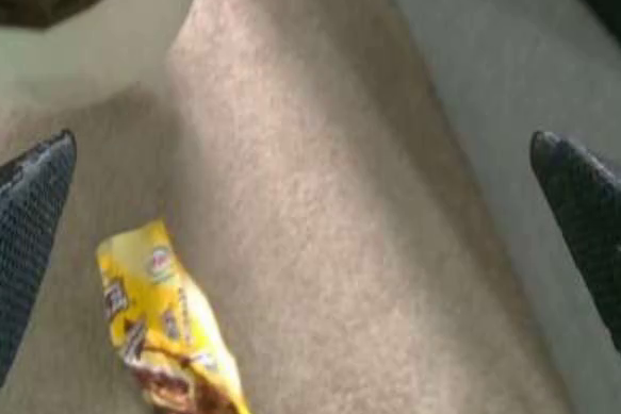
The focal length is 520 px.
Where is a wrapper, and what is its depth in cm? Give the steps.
Location: (188, 353)
Edges: (141, 386), (227, 345)
Span in pixels = sqrt((227 - 141)^2 + (386 - 345)^2) = 95 px
Actual span ≈ 7.2 cm
Depth = focal length * actual span / span in pixels = 520 * 7.2 / 95 = 39.4 cm
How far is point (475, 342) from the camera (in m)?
0.458
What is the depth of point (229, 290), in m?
0.454
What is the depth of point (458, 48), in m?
0.426
